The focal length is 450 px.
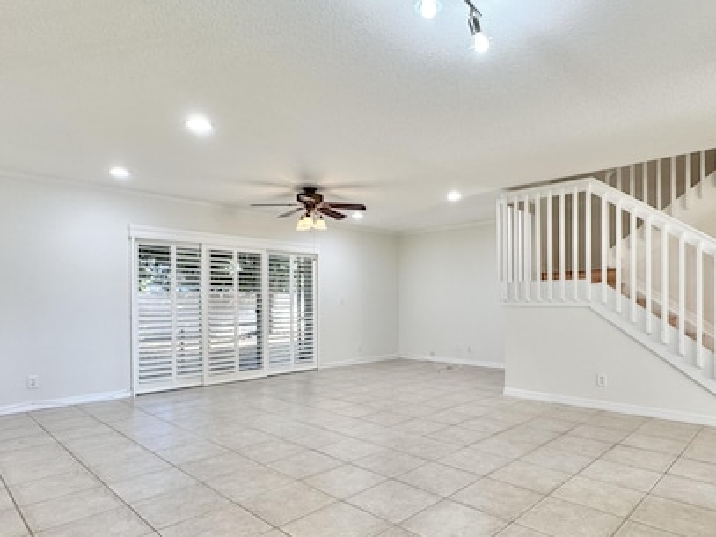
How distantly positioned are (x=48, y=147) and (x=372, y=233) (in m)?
5.38

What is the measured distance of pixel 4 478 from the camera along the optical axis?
3235 mm

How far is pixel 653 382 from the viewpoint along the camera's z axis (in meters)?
4.19

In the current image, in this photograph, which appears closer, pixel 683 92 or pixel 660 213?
pixel 683 92

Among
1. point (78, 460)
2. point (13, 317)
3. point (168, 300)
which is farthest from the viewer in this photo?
point (168, 300)

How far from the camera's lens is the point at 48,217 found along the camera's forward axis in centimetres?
551

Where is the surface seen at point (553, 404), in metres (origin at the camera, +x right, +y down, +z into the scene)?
(2.24, 1.56, 4.82)

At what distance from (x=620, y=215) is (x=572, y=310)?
1.15m

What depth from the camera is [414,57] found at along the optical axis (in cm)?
265

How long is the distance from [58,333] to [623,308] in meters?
6.34

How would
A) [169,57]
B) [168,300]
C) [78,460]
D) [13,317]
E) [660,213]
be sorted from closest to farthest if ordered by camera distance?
[169,57]
[78,460]
[660,213]
[13,317]
[168,300]

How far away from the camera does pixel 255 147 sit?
13.9ft

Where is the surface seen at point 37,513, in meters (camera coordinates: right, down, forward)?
(-1.83, 1.43, 2.65)

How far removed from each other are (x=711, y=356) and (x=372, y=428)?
3.29 meters

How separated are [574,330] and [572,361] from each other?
14.1 inches

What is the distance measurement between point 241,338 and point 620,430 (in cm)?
524

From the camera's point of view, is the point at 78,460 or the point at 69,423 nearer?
the point at 78,460

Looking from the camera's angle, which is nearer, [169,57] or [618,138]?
[169,57]

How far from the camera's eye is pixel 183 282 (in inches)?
255

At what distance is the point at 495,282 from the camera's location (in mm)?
7698

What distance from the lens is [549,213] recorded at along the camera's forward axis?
525cm

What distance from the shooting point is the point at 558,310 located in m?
4.98

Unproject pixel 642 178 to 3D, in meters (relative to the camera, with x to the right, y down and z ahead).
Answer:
(3.66, -1.12, 5.55)
